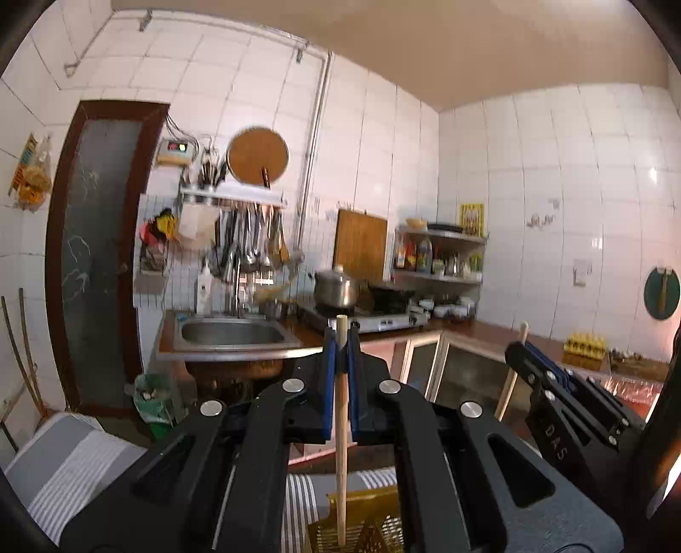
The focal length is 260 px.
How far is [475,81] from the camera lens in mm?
1532

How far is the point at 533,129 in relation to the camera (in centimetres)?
142.0

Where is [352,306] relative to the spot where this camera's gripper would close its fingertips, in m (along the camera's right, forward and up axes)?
(0.065, 1.212, -0.146)

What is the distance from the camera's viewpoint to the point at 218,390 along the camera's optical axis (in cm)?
124.5

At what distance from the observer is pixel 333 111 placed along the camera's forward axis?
158.2cm

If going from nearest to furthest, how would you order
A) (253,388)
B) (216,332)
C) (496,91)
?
(216,332), (253,388), (496,91)

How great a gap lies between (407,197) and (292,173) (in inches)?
39.65

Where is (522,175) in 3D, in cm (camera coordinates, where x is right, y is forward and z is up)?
(139.8, 156.1, 73.3)

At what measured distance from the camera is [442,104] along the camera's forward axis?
2.031m

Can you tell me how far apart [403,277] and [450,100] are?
5.754 ft

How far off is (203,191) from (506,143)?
2.206 metres

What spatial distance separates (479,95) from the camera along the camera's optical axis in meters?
1.722

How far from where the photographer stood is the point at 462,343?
140.0cm

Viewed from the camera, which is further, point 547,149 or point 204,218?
point 547,149

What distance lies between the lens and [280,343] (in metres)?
1.019

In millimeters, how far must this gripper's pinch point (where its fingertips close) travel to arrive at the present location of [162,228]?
1159

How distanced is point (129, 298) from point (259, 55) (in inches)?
65.80

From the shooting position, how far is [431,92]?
74.56 inches

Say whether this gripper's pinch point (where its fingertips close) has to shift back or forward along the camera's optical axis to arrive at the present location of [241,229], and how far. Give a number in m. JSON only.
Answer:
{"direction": "forward", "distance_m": 1.159}

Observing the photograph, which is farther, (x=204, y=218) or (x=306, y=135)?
(x=306, y=135)

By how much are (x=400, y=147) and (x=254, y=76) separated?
1.267m

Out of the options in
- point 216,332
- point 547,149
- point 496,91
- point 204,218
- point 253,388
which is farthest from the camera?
point 496,91

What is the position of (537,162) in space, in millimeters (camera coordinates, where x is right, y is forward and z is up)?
(1489, 1441, 822)

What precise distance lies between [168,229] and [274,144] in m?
0.781

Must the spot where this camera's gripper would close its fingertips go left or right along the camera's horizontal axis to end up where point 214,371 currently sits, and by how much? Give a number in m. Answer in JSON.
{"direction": "left", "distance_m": 0.490}

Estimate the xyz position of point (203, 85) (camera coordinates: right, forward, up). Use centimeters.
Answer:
(-79.6, 109.1, 108.0)

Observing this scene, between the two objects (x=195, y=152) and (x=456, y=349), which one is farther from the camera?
(x=456, y=349)
